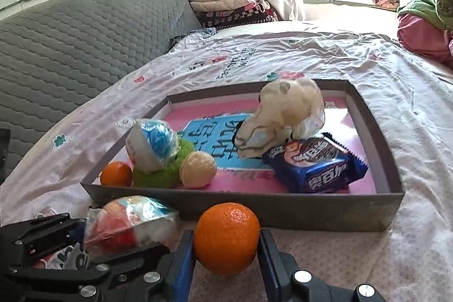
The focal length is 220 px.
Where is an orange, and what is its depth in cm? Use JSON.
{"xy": [227, 231], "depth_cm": 10.2}
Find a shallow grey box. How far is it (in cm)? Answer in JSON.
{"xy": [289, 211], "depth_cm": 13.5}
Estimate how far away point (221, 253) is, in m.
0.099
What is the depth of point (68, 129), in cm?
45.9
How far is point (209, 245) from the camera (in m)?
0.101
